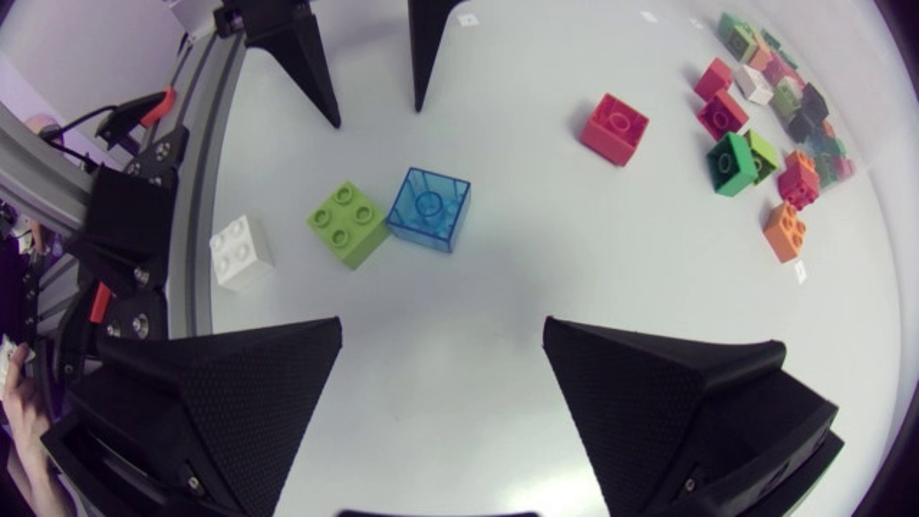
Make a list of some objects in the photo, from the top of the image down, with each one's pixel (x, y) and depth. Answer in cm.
1. red toy block: [613, 129], 16.2 cm
2. blue transparent toy block: [430, 208], 15.2 cm
3. lime green toy block: [351, 226], 15.5 cm
4. white toy block: [240, 253], 15.2 cm

